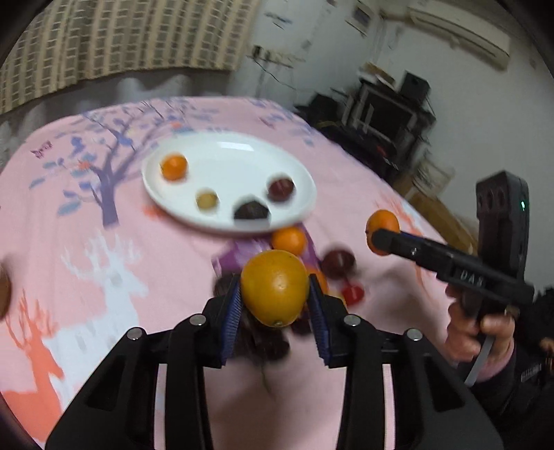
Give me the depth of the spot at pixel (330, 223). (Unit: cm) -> 31.7 cm.
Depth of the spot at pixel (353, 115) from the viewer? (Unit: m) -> 1.339 m.
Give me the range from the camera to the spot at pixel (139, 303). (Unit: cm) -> 15.8 cm.
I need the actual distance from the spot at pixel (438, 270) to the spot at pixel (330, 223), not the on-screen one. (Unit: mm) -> 209 mm.
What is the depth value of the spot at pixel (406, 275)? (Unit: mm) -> 275 mm.
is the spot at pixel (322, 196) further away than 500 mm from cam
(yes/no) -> No.
